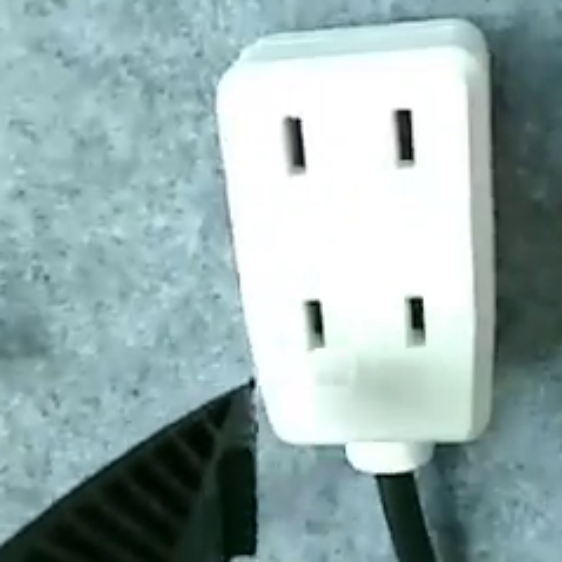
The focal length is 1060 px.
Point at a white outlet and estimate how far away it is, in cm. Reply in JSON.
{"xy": [356, 238], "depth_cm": 12.2}
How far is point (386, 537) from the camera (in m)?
0.158
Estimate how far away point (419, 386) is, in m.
0.128
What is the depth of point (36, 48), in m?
0.142
